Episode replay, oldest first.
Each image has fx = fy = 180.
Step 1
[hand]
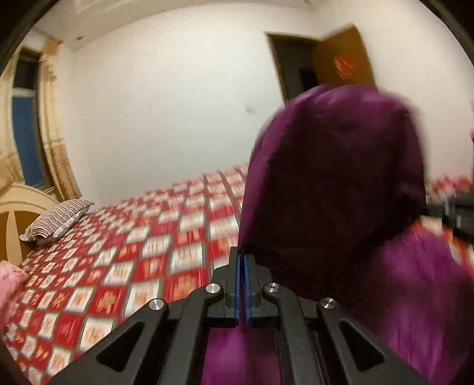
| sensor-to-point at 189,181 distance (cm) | 105 |
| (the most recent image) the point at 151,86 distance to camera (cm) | 148 |
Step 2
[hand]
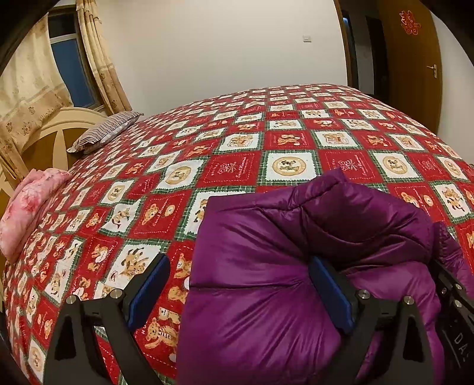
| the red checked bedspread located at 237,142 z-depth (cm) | 36 |
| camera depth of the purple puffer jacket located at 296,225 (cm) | 10 |
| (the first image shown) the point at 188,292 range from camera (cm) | 28 |
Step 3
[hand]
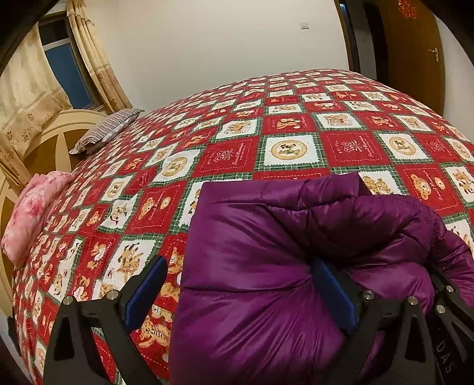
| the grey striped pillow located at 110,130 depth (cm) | 96 |
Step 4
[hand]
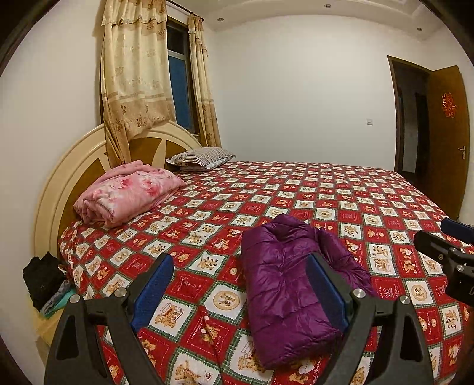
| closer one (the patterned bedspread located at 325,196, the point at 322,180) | patterned bedspread located at 325,196 |
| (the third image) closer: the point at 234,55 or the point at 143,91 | point at 234,55 |
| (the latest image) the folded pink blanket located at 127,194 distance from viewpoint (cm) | 69 |
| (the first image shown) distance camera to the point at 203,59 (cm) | 152 |
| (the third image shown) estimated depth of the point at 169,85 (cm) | 163 |
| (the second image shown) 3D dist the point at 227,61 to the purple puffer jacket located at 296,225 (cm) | 203 |
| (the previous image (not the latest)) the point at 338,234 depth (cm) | 8 |
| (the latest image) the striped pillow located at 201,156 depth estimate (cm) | 144 |
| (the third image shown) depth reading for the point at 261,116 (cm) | 35 |
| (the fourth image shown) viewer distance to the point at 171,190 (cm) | 98 |
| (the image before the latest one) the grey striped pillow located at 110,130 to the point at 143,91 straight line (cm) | 111 |
